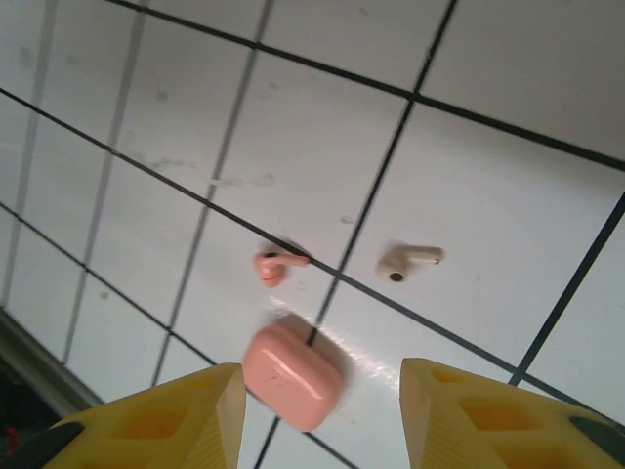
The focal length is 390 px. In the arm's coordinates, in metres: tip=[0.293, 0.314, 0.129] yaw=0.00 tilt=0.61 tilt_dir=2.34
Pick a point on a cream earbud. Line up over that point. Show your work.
Cream earbud: at (409, 262)
Spot straight below the gripper: (418, 296)
Error right in the picture ≈ -0.004 m
Error up in the picture ≈ 0.017 m
Picture right, in the arm's axes = (cos(yaw), sin(yaw)) = (cos(0.00), sin(0.00)) = (1.000, 0.000)
Picture up, in the arm's axes = (-sin(yaw), cos(yaw)) = (0.000, 1.000)
Move = error right × picture right + error up × picture up = -0.004 × (1.000, 0.000) + 0.017 × (0.000, 1.000) = (-0.004, 0.017) m
New position = tip + move = (0.293, 0.314) + (-0.004, 0.017) = (0.289, 0.331) m
Length of the move = √((-0.004)² + 0.017²) = 0.017 m
Lined up before the move (within 0.02 m)? 0.017 < 0.02, so yes
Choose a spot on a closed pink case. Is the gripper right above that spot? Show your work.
Closed pink case: at (290, 373)
Spot straight below the gripper: (418, 296)
Error right in the picture ≈ -0.066 m
Error up in the picture ≈ -0.045 m
Picture right, in the arm's axes = (cos(yaw), sin(yaw)) = (cos(0.00), sin(0.00)) = (1.000, 0.000)
Picture up, in the arm's axes = (-sin(yaw), cos(yaw)) = (0.000, 1.000)
Move = error right × picture right + error up × picture up = -0.066 × (1.000, 0.000) + (-0.045) × (0.000, 1.000) = (-0.066, -0.045) m
New position = tip + move = (0.293, 0.314) + (-0.066, -0.045) = (0.227, 0.269) m
Length of the move = √((-0.066)² + (-0.045)²) = 0.080 m
Lined up (within 0.02 m)? 0.080 ≥ 0.02, so no
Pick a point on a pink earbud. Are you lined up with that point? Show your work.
Pink earbud: at (277, 264)
Spot straight below the gripper: (418, 296)
Error right in the picture ≈ -0.076 m
Error up in the picture ≈ 0.015 m
Picture right, in the arm's axes = (cos(yaw), sin(yaw)) = (cos(0.00), sin(0.00)) = (1.000, 0.000)
Picture up, in the arm's axes = (-sin(yaw), cos(yaw)) = (0.000, 1.000)
Move = error right × picture right + error up × picture up = -0.076 × (1.000, 0.000) + 0.015 × (0.000, 1.000) = (-0.076, 0.015) m
New position = tip + move = (0.293, 0.314) + (-0.076, 0.015) = (0.217, 0.329) m
Length of the move = √((-0.076)² + 0.015²) = 0.077 m
Lined up (within 0.02 m)? 0.077 ≥ 0.02, so no
